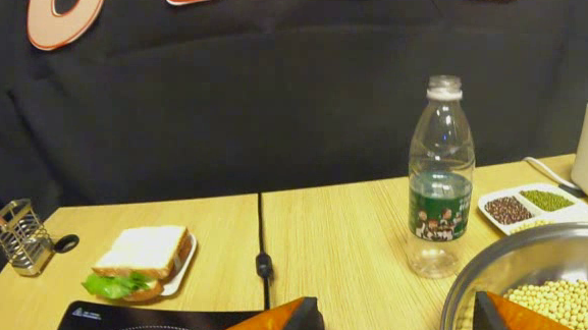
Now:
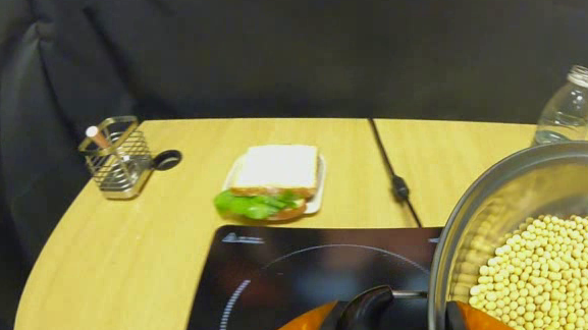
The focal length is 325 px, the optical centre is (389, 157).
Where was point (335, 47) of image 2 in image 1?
[215, 116]
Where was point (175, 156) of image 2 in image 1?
[74, 240]
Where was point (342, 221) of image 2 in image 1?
[201, 304]
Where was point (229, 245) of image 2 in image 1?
[75, 319]
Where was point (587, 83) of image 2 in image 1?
[454, 94]
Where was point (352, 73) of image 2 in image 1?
[237, 143]
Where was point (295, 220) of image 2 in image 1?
[153, 302]
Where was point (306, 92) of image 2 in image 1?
[197, 168]
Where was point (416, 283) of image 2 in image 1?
out of view
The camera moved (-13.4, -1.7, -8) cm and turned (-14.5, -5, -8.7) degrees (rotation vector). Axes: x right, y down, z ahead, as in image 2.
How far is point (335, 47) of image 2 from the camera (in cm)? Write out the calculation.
Same point in image 1: (215, 116)
Lens distortion: too large to triangulate
Depth: about 56.5 cm
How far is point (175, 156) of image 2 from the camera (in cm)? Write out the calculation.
Same point in image 1: (74, 240)
Lens distortion: too large to triangulate
Depth: about 47.1 cm
